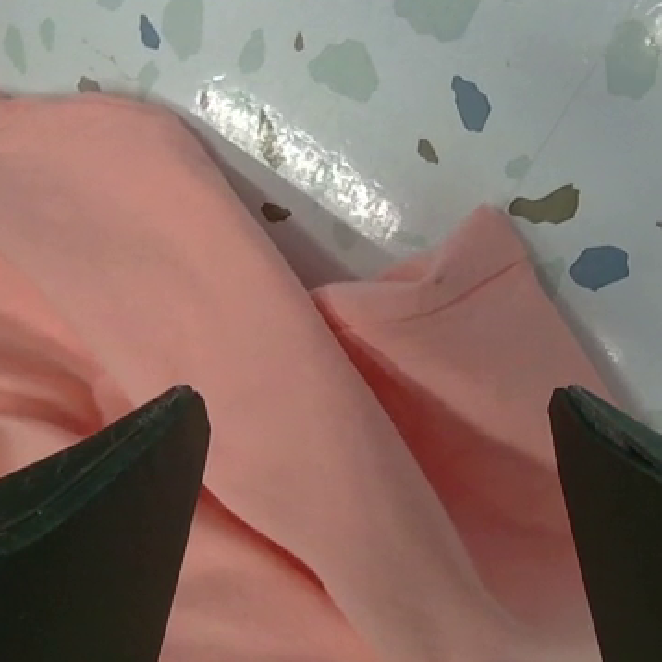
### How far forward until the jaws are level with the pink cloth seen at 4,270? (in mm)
approximately 95 millimeters

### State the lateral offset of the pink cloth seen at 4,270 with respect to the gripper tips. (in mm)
left by 135 millimeters

